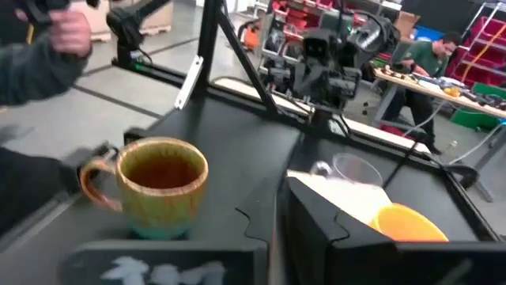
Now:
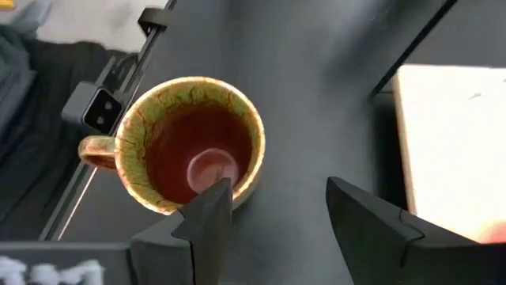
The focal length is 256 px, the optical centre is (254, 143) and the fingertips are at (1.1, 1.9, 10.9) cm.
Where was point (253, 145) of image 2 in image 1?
[199, 178]
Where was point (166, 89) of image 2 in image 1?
[154, 145]
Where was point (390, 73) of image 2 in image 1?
[283, 174]
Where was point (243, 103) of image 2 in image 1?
[198, 156]
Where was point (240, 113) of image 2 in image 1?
[194, 162]
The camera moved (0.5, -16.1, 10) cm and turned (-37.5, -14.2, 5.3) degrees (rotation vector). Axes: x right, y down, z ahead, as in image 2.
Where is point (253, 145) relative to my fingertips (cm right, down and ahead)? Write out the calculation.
In image 1: (199, 178)
Lens distortion: small
With the camera's turn undone = (199, 178) rotated by (37.5, 14.2, -5.3) degrees = (258, 0)
Parallax in y = 0 − 145 = -145 px
Pixels from centre = 0 − 143 = -143 px
Depth = (focal length × move down − pixels from centre × move ahead) ÷ parallax = (256 × (-16.1) − (-143) × 10) ÷ (-145) = (-4121.6 − (-1430)) ÷ (-145) = -2691.6 ÷ (-145) = 18.6 cm
Right of the camera = (x − centre x) × depth ÷ focal length = (253 − 254) × 18.6 ÷ 256 = -0.1 cm
Down from the camera = (y − centre y) × depth ÷ focal length = (145 − 143) × 18.6 ÷ 256 = 0.1 cm
From the fingertips = (right, down, depth) − fingertips = (-0.1, 0.1, 18.6) − (1.1, 1.9, 10.9) = (-1.2, -1.8, 7.7) cm
Between the fingers? no
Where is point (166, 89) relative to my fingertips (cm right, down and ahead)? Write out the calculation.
In image 1: (154, 145)
Lens distortion: small
With the camera's turn undone = (154, 145) rotated by (37.5, 14.2, -5.3) degrees = (202, -35)
Parallax in y = -35 − 89 = -124 px
Pixels from centre = -35 − 143 = -178 px
Depth = (focal length × move down − pixels from centre × move ahead) ÷ parallax = (256 × (-16.1) − (-178) × 10) ÷ (-124) = (-4121.6 − (-1780)) ÷ (-124) = -2341.6 ÷ (-124) = 18.9 cm
Right of the camera = (x − centre x) × depth ÷ focal length = (166 − 254) × 18.9 ÷ 256 = -6.5 cm
Down from the camera = (y − centre y) × depth ÷ focal length = (89 − 143) × 18.9 ÷ 256 = -4.0 cm
From the fingertips = (right, down, depth) − fingertips = (-6.5, -4.0, 18.9) − (1.1, 1.9, 10.9) = (-7.6, -5.9, 8.0) cm
Between the fingers? no
